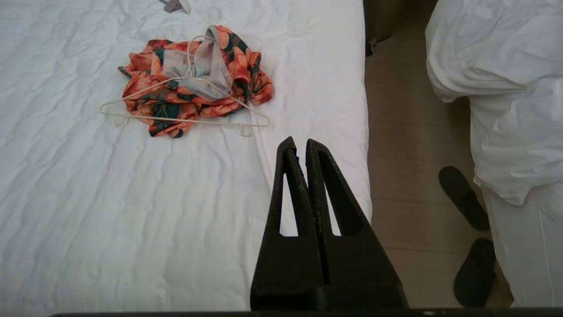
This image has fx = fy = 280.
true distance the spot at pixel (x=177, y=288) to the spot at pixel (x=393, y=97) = 4.4 feet.
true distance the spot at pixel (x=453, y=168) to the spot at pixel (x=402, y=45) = 2.6 feet.
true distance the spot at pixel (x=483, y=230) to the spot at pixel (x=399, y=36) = 3.8 feet.
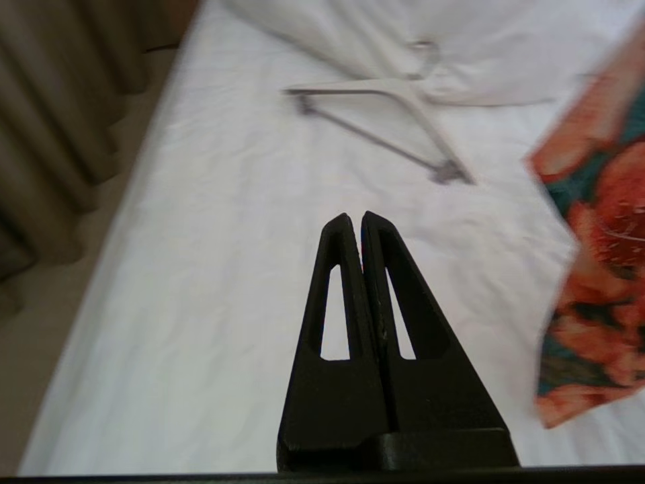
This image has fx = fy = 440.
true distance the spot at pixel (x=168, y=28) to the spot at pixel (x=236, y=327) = 5.4 feet.
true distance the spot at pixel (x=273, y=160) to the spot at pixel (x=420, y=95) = 1.1 feet.
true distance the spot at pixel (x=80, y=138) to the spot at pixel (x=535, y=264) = 4.5 feet.
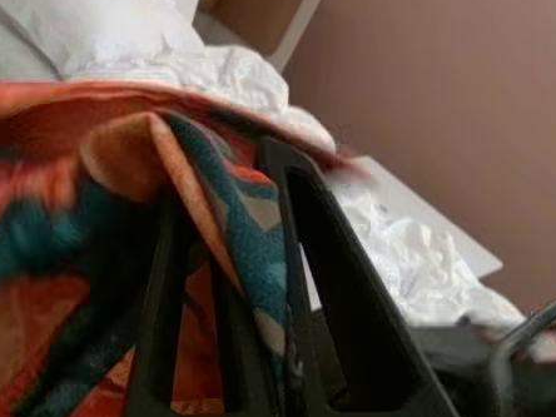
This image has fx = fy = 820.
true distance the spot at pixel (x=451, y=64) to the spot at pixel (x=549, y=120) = 1.2 feet.
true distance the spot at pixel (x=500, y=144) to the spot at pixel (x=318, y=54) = 2.4 feet.
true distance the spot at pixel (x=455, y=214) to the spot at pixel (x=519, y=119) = 1.2 feet.
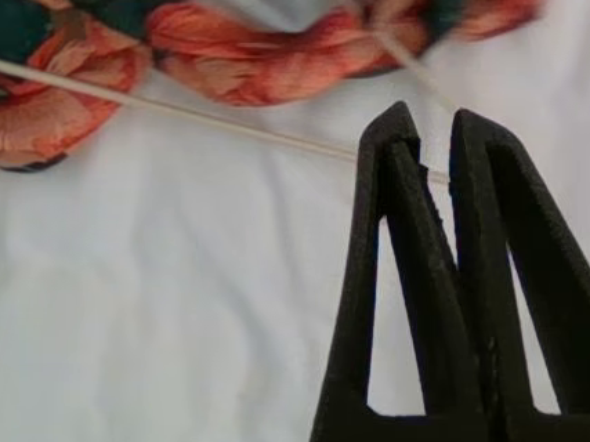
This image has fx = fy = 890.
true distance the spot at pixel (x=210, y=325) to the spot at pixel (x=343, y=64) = 0.4 feet.
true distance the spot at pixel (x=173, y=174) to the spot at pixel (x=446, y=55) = 0.4 feet.
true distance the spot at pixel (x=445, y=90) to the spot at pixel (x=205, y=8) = 0.4 feet.
